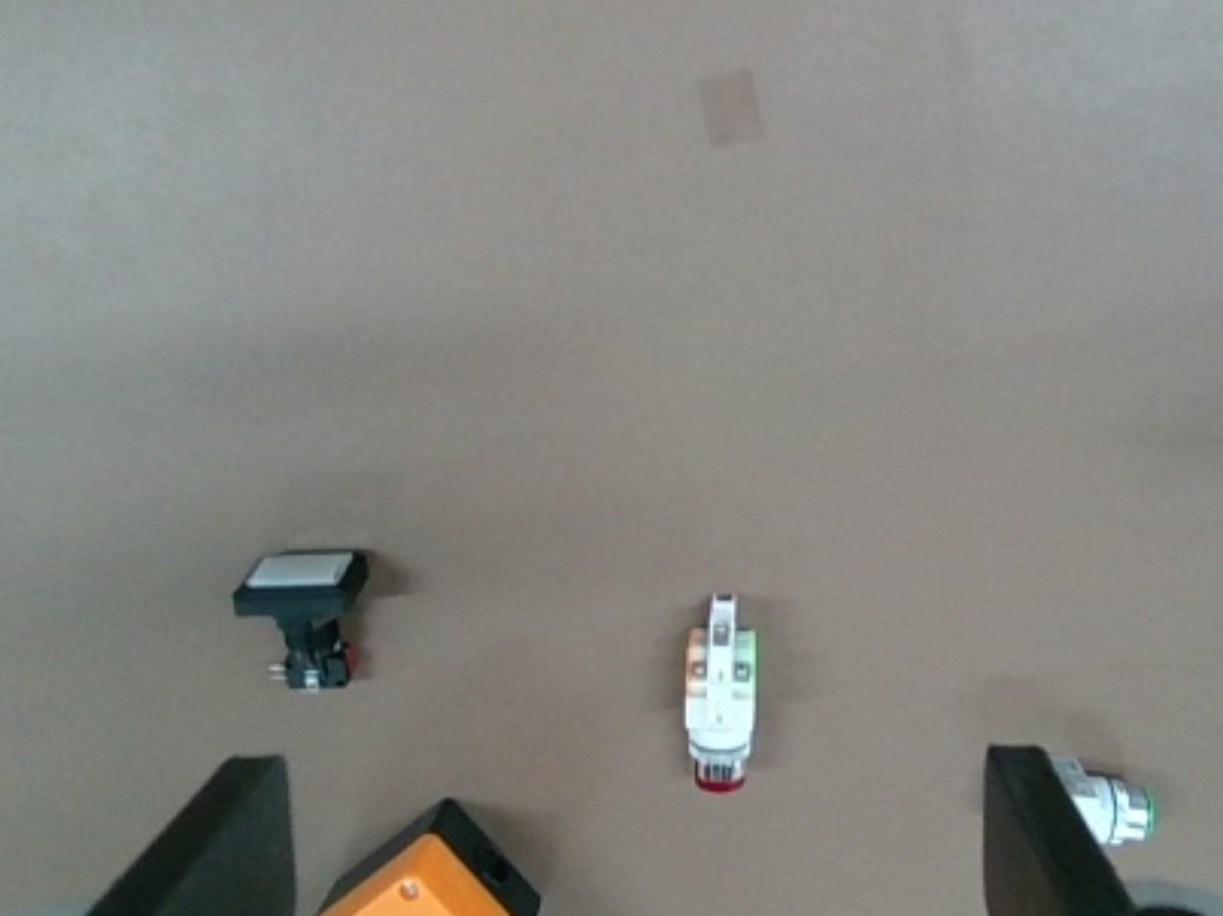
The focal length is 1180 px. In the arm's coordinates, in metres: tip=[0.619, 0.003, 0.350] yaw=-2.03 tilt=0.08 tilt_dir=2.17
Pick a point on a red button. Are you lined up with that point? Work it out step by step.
Red button: at (717, 696)
Where the gripper would land: (727, 351)
Gap right in the picture ≈ -0.006 m
Gap up in the picture ≈ -0.144 m
Picture right, in the arm's axes = (cos(yaw), sin(yaw)) = (cos(-2.03), sin(-2.03)) = (-0.443, -0.896)
Picture up, in the arm's axes = (-sin(yaw), cos(yaw)) = (0.896, -0.443)
Move = gap right × picture right + gap up × picture up = -0.006 × (-0.443, -0.896) + (-0.144) × (0.896, -0.443) = (-0.126, 0.069) m
New position = tip + move = (0.619, 0.003) + (-0.126, 0.069) = (0.493, 0.072) m
Distance to move = √((-0.126)² + 0.069²) = 0.144 m
Lined up (within 0.02 m)? 0.144 ≥ 0.02, so no
